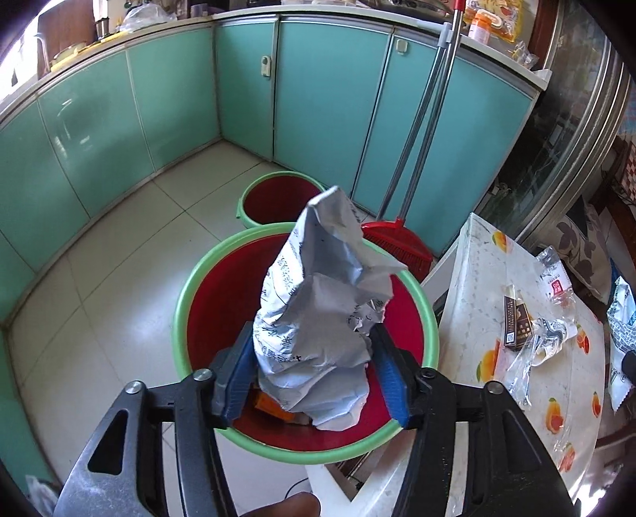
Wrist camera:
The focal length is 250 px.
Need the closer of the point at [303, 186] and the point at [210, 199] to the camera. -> the point at [303, 186]
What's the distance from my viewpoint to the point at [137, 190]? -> 95.1 cm
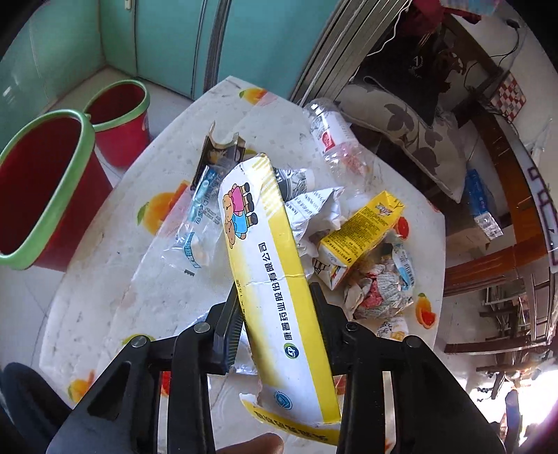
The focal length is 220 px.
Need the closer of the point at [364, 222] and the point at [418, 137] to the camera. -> the point at [364, 222]
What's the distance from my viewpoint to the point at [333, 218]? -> 19.3 cm
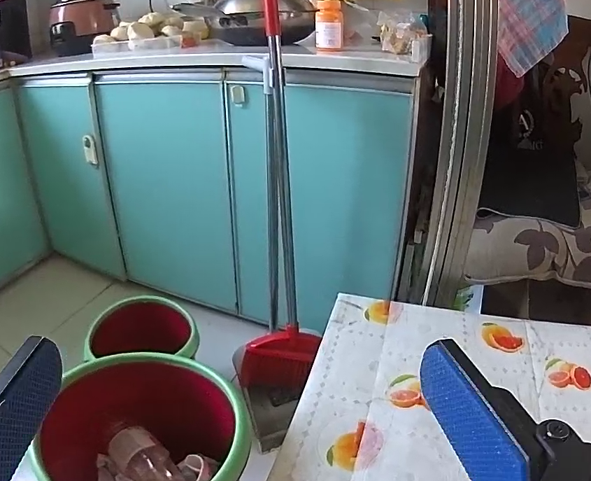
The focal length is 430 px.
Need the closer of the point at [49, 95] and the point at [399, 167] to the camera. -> the point at [399, 167]
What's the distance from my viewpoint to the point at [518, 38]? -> 55.5 cm
